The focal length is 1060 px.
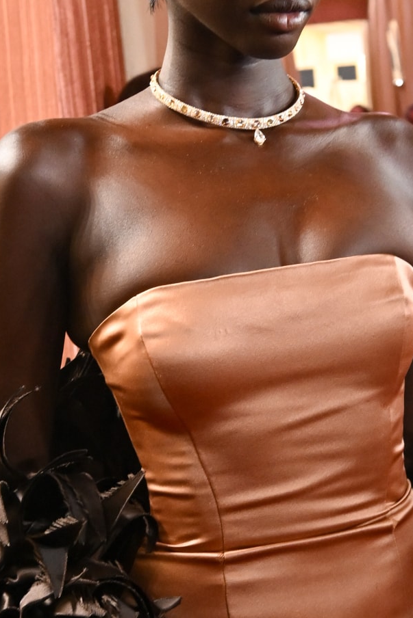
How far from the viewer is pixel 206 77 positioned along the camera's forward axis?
100cm

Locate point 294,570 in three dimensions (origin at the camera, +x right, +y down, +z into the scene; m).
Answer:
(0.08, 0.22, 0.91)

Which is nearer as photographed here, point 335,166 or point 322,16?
point 335,166

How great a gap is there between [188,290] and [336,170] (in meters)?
0.21

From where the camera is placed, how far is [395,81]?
202 cm

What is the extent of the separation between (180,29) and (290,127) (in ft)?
0.46

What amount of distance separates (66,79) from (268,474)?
86cm

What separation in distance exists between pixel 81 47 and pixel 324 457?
1.03m

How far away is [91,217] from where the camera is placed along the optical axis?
0.93 metres

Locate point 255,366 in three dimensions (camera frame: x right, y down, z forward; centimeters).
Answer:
(4, 5, 89)

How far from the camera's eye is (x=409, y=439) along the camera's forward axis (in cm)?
113

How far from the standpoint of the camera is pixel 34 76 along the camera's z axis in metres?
1.52

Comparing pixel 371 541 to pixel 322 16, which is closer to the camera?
pixel 371 541

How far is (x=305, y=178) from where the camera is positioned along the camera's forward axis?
0.99 meters

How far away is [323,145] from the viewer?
40.2 inches

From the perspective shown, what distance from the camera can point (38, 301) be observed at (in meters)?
0.92

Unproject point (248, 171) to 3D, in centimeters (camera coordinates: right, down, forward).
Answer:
(4, -13, 97)

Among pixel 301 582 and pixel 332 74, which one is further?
pixel 332 74

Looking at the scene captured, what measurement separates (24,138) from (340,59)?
120cm

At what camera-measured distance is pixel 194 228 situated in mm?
925

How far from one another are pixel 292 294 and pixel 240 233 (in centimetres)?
7
